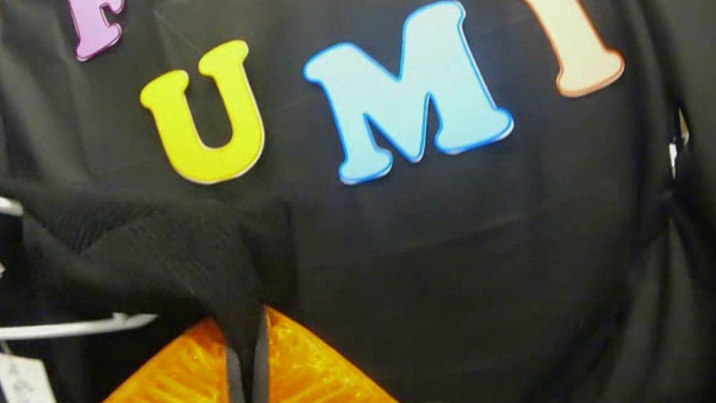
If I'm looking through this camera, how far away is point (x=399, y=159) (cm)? 80.3cm.
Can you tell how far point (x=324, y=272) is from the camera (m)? 0.887m.
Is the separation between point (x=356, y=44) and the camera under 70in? Yes.
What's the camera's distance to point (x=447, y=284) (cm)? 83.4cm.
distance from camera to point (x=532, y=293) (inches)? 31.4in.
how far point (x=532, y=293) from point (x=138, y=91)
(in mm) 1104mm.
